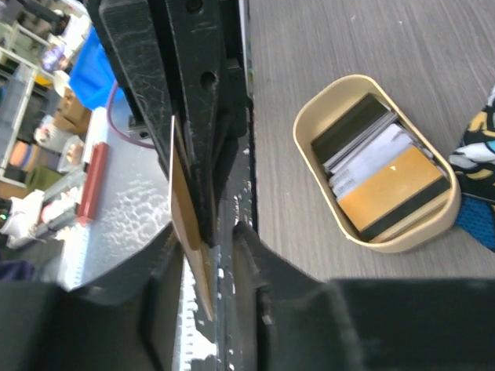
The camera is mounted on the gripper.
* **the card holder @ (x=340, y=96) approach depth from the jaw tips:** 244 mm.
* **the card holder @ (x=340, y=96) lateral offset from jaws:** Right by 149 mm.
